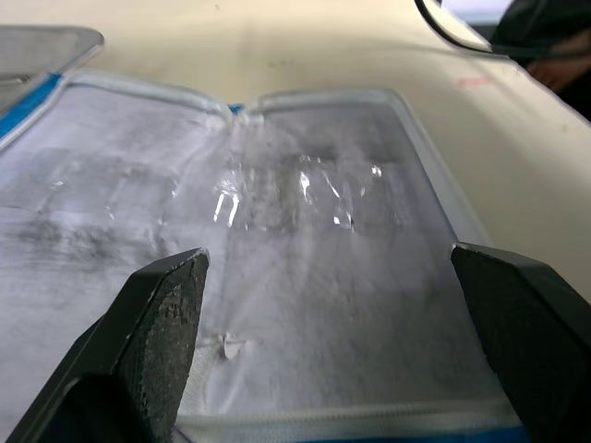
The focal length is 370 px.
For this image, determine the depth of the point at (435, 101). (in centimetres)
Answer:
18.5
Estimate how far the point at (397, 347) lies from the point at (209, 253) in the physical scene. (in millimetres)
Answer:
57
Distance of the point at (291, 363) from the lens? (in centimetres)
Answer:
8.3
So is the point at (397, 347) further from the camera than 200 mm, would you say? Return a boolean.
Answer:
False
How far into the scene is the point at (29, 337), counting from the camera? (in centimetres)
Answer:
8.3
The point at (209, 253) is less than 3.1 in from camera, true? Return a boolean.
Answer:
False
